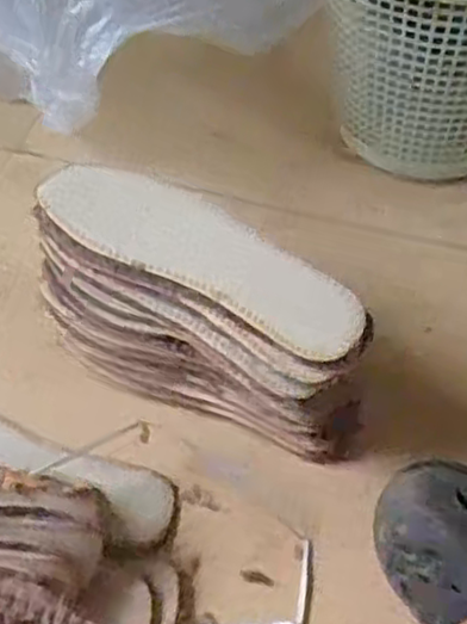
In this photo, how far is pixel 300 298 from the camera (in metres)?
0.53

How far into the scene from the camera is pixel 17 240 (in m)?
0.74

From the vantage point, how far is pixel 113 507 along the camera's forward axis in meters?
0.62

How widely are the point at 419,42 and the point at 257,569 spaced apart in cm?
42.1

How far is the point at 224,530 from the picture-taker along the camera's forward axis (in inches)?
24.44

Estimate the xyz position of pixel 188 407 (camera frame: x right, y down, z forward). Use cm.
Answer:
(-3.5, 7.2, 65.5)

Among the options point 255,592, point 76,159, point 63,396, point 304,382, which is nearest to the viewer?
point 304,382

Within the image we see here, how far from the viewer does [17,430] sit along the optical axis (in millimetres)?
669

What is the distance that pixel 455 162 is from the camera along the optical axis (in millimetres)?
817

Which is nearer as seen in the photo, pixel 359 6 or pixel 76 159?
pixel 359 6

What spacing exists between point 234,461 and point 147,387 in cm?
8.8

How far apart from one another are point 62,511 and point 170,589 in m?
0.10

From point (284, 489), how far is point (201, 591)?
3.54 inches

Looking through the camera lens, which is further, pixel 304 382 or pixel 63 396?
pixel 63 396

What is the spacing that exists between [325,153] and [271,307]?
373 mm

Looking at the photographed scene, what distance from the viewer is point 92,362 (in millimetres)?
662

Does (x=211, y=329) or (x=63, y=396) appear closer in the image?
(x=211, y=329)

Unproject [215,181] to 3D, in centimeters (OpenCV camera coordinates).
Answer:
(-1.8, -12.9, 81.5)

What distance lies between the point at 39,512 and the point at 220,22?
416mm

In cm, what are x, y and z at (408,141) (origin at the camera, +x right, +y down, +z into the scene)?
(16.6, -16.3, 79.0)

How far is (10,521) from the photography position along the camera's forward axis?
532 millimetres

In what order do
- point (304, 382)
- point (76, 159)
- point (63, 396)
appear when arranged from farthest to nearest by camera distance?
point (76, 159) > point (63, 396) > point (304, 382)

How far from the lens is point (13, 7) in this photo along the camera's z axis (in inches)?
25.43
